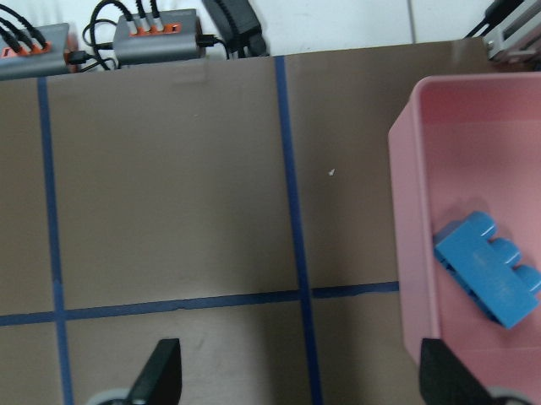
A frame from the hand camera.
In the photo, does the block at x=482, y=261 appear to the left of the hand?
No
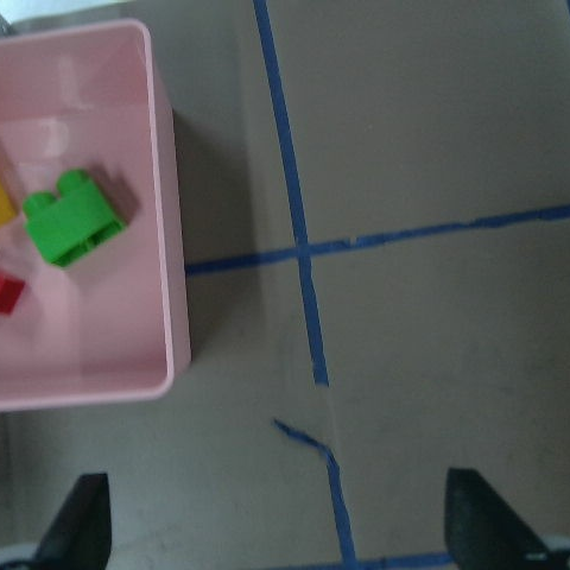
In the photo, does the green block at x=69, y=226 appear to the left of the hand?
Yes
